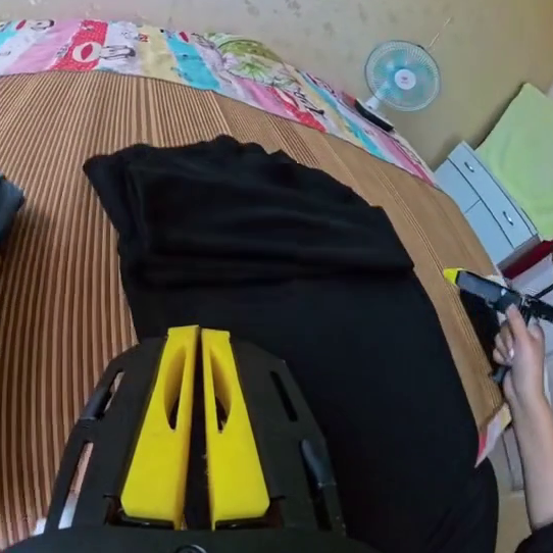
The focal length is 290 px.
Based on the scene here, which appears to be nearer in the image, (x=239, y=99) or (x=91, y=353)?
(x=91, y=353)

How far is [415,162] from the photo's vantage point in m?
1.284

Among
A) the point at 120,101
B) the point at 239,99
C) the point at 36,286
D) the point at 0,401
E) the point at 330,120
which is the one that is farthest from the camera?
the point at 330,120

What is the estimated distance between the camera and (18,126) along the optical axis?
293 mm

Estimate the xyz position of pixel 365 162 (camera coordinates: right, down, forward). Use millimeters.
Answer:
(281, -348, 856)

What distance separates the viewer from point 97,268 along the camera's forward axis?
0.234 metres

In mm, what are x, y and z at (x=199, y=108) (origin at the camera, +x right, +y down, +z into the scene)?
(-139, -360, 550)

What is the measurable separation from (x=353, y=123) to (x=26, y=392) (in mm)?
1326

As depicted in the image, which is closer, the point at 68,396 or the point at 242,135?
the point at 68,396

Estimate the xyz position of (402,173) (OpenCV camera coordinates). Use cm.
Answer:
(47.1, -38.2, 101.6)

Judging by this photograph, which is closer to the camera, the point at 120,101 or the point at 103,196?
the point at 103,196

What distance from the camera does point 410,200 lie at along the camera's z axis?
0.875 m

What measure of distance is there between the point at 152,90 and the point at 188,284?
51.3 centimetres

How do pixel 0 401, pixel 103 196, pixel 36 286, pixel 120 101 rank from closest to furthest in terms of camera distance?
pixel 0 401, pixel 36 286, pixel 103 196, pixel 120 101

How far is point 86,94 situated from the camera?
414 mm

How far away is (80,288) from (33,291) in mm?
43

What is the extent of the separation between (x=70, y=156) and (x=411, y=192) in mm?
963

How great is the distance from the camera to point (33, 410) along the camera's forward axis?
5.41 inches

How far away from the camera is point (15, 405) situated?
5.19 inches

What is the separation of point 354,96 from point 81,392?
1880 mm

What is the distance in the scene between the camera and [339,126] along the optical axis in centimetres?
98.8

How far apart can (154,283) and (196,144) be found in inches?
10.61

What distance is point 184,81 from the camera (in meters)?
0.633
